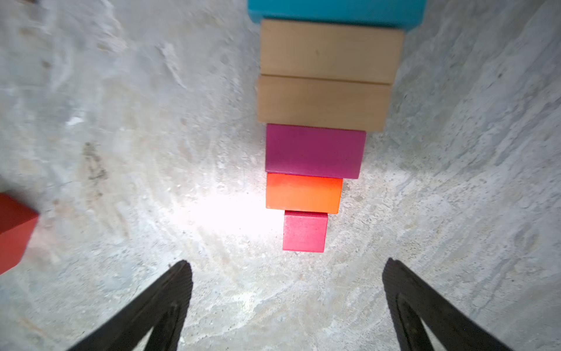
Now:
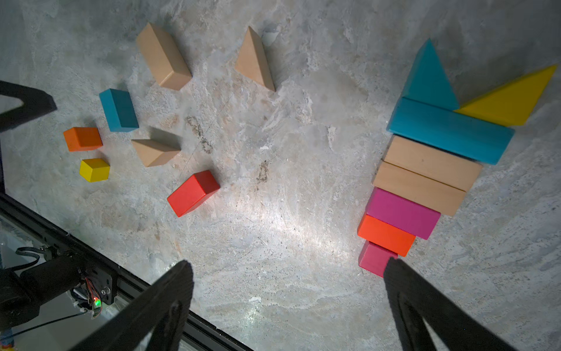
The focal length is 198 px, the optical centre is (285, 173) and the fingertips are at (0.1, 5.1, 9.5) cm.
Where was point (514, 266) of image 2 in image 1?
[467, 171]
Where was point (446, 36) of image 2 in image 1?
out of view
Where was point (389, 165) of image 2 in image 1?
[271, 79]
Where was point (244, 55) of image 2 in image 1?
out of view
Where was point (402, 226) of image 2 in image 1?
[320, 171]
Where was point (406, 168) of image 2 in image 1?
[298, 76]
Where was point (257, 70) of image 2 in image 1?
out of view
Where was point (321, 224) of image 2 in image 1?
[217, 211]
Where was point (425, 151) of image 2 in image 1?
[316, 35]
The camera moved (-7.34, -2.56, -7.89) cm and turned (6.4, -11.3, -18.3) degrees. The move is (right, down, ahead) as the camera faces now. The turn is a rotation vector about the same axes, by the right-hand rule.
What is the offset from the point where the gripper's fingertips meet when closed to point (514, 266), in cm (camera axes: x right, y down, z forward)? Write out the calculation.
Same point in image 1: (467, 171)
Lens distortion: small
Without the rotation = (467, 171) rotated by (-6.4, 11.3, 18.3) degrees = (546, 276)
Parallax in x = 546 − 514 = 32 px
Pixels from centre = 546 − 285 = 261 px
Depth = (focal length × move right − pixels from centre × move ahead) / parallax = (198 × (-7.34) − 261 × (-7.89)) / 32 = (-1453.32 − (-2059.29)) / 32 = 605.97 / 32 = 18.9 cm
Right of the camera ≈ 22.1 cm
Down from the camera ≈ 8.3 cm
Offset = (right, down, depth) − fingertips = (22.1, 8.3, 18.9) − (0.1, 5.1, 9.5) = (22.0, 3.2, 9.4) cm
Is that point where the fingertips would close? no
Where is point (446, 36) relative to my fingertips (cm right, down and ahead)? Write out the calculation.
Same point in image 1: out of view, so can't triangulate
Estimated depth ≈ 17.8 cm
Right of the camera ≈ 14.6 cm
Down from the camera ≈ -11.6 cm
Offset = (right, down, depth) − fingertips = (14.6, -11.6, 17.8) − (0.1, 5.1, 9.5) = (14.5, -16.7, 8.3) cm
Is that point where the fingertips would close? no
